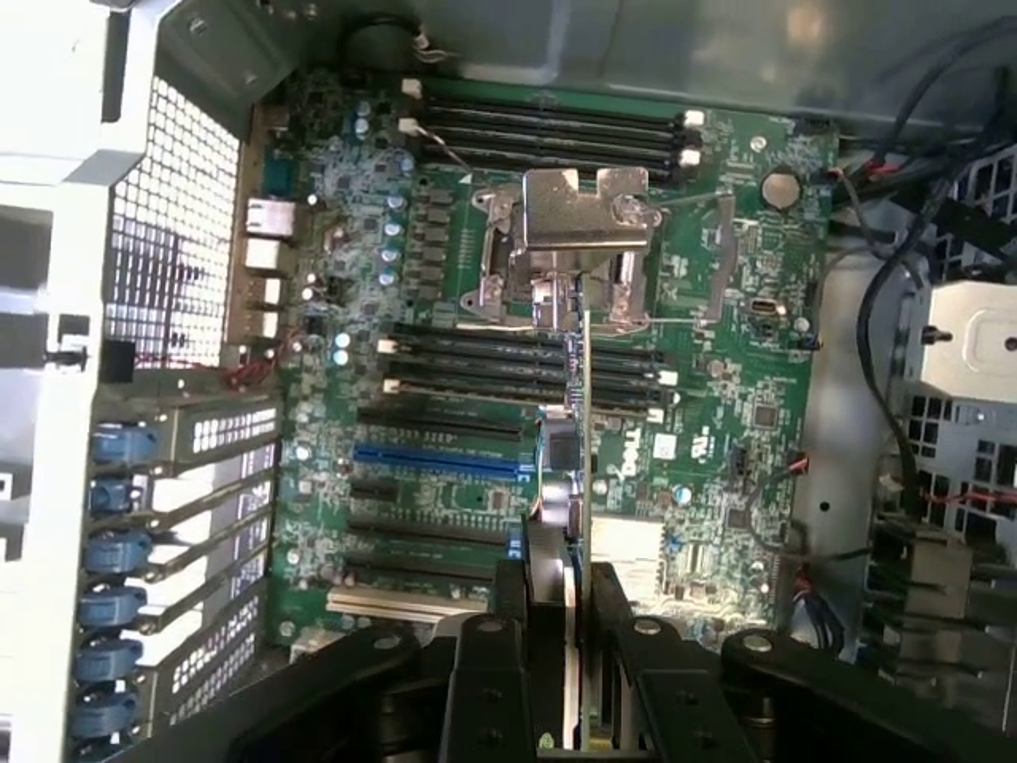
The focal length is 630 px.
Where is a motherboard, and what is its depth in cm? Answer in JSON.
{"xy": [421, 377], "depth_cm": 33.6}
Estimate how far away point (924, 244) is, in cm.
33.6
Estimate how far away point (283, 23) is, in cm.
27.2
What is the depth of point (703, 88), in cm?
31.8
